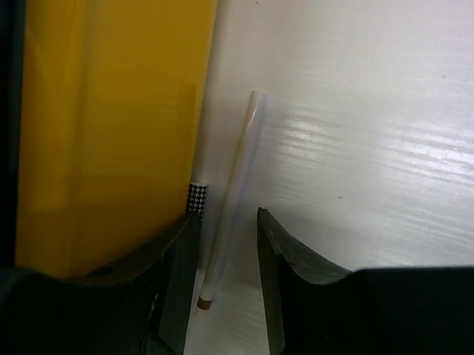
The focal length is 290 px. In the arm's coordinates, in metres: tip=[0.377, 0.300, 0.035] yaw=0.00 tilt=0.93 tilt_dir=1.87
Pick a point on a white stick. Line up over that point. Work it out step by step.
White stick: at (237, 186)
Where the gripper would land: (233, 215)
Offset right in the picture ~ 0.003 m
Offset up in the picture ~ 0.015 m
Picture right, in the arm's axes = (cos(yaw), sin(yaw)) = (cos(0.00), sin(0.00)) = (1.000, 0.000)
Picture up, in the arm's axes = (-sin(yaw), cos(yaw)) = (0.000, 1.000)
Move = offset right * picture right + offset up * picture up = 0.003 * (1.000, 0.000) + 0.015 * (0.000, 1.000) = (0.003, 0.015) m
Target = tip + move = (0.377, 0.300) + (0.003, 0.015) = (0.380, 0.315) m
Length of the move = sqrt(0.003**2 + 0.015**2) = 0.015 m
Lined up before the move (within 0.02 m)? 0.015 < 0.02, so yes
